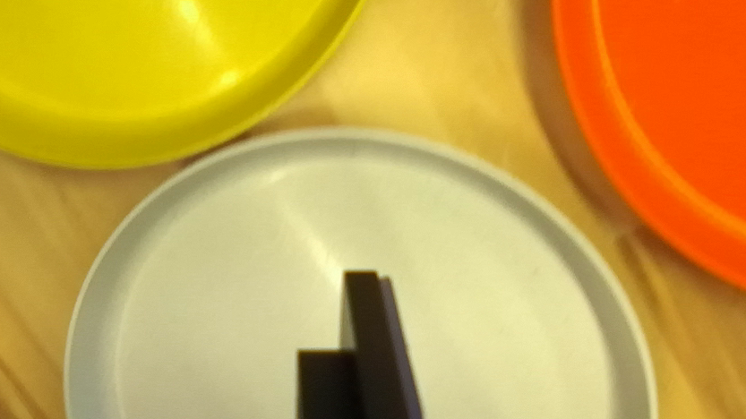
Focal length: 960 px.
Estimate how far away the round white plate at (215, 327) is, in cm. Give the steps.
Actual span ≈ 23.8 cm
Opposite edges: (64, 378), (627, 297)
Apparent span = √((627 - 64)² + (378 - 297)²) = 569 px
Depth = focal length · actual span / apparent span = 960 · 23.8 / 569 = 40.2 cm
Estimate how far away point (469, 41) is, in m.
0.359
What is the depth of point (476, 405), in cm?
41.0
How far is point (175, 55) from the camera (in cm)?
38.3
